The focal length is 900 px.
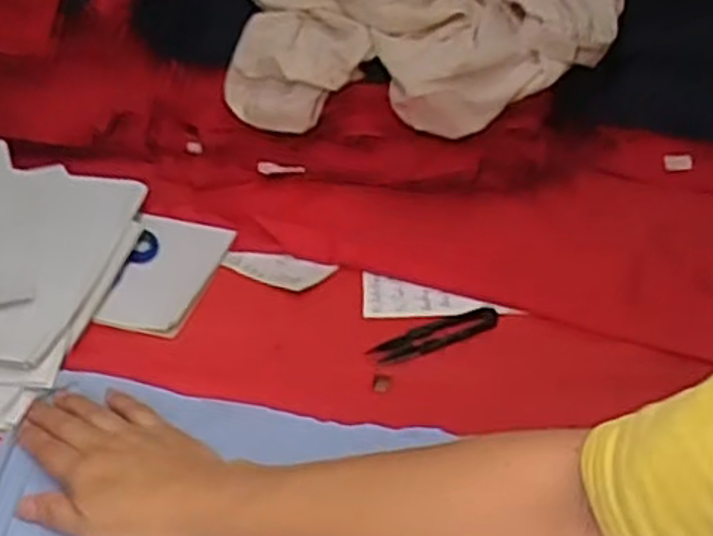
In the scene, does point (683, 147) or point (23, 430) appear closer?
point (23, 430)

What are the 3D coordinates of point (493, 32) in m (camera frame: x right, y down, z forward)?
(0.109, -0.188, 0.729)

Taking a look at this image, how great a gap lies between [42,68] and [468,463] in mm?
547

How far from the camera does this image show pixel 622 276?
69.4 cm

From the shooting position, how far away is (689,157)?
78.8cm

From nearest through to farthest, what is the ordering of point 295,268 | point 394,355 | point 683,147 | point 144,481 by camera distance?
point 144,481, point 394,355, point 295,268, point 683,147

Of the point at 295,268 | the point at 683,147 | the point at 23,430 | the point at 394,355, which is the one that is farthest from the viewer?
the point at 683,147

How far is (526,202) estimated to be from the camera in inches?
30.18

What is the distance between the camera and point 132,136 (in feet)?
2.662

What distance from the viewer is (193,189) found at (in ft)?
2.549

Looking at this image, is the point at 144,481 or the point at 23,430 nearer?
the point at 144,481

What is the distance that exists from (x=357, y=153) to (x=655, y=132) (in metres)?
0.256

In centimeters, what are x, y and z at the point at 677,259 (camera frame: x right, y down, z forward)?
(24.5, -0.6, 70.5)

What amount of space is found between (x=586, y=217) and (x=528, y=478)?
0.378 metres

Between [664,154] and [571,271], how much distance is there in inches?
6.58

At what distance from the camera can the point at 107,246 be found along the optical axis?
733 millimetres

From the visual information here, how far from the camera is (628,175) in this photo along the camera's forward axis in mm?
785

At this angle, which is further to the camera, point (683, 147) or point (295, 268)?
point (683, 147)

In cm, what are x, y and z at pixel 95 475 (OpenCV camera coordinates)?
(-15.1, 12.0, 51.2)

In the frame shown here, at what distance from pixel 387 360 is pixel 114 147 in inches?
14.14

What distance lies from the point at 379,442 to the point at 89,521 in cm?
18.2

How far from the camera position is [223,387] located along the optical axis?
0.599m

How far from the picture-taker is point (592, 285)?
2.254 feet
